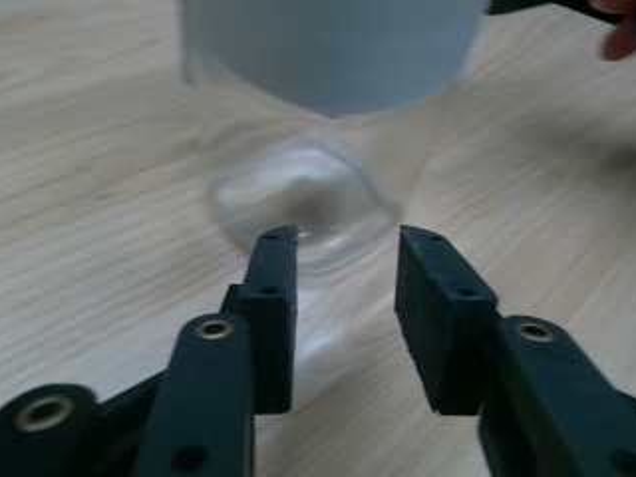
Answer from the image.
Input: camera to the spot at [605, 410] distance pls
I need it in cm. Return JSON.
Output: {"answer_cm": 5.4}
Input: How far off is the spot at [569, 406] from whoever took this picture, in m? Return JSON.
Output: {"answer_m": 0.055}
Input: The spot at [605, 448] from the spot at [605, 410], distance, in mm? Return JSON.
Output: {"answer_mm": 7}
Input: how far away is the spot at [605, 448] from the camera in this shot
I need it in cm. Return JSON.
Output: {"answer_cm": 4.9}
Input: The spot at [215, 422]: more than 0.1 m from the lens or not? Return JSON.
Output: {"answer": false}
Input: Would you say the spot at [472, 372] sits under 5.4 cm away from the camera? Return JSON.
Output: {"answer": false}
